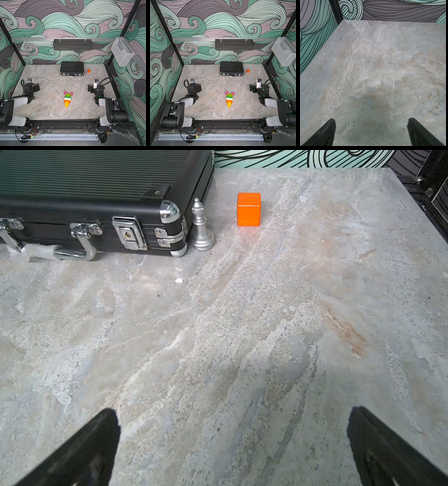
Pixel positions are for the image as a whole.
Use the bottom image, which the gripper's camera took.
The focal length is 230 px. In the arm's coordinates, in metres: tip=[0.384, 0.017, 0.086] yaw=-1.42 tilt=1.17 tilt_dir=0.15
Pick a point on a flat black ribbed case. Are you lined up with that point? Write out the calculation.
Flat black ribbed case: pixel (72, 169)
Where the gripper would land if it went straight down: (230, 452)
Error right in the image: about -0.195 m
Error up in the image: about 0.262 m
Image right, in the arm's axes = (cos(yaw), sin(yaw)) = (cos(-1.42), sin(-1.42)) = (0.150, -0.989)
Image up, in the arm's axes = (-sin(yaw), cos(yaw)) = (0.989, 0.150)
Move = error right * image right + error up * image up = -0.195 * (0.150, -0.989) + 0.262 * (0.989, 0.150) = (0.230, 0.232) m
Target = tip + move = (0.384, 0.017) + (0.230, 0.232) = (0.614, 0.249) m
Length of the move = sqrt(0.230^2 + 0.232^2) = 0.327 m
Lined up (within 0.02 m)? 0.327 >= 0.02, so no
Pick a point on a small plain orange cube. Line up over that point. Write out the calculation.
Small plain orange cube: pixel (249, 210)
Where the gripper would land if it went straight down: (230, 452)
Error right in the image: about 0.023 m
Error up in the image: about 0.235 m
Image right, in the arm's axes = (cos(yaw), sin(yaw)) = (cos(-1.42), sin(-1.42)) = (0.150, -0.989)
Image up, in the arm's axes = (-sin(yaw), cos(yaw)) = (0.989, 0.150)
Move = error right * image right + error up * image up = 0.023 * (0.150, -0.989) + 0.235 * (0.989, 0.150) = (0.236, 0.013) m
Target = tip + move = (0.384, 0.017) + (0.236, 0.013) = (0.620, 0.030) m
Length of the move = sqrt(0.236^2 + 0.013^2) = 0.236 m
Lined up before the move (within 0.02 m)? 0.236 >= 0.02, so no
